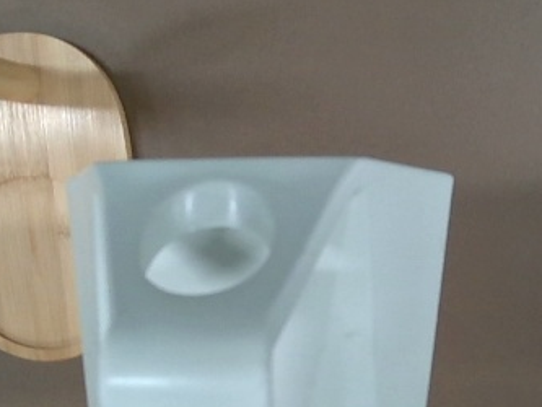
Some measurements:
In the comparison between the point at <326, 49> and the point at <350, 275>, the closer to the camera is the point at <350, 275>.
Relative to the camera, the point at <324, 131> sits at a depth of 41.8 centimetres.
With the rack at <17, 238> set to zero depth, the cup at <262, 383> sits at -34.6 centimetres.
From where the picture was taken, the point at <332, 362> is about 11.3 centimetres away.
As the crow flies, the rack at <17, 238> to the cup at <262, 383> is 38.5 centimetres.
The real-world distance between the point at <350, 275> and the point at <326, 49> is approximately 32.0 centimetres.
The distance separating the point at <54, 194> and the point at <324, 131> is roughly 18.3 centimetres.
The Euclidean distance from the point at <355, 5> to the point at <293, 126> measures 8.5 centimetres.
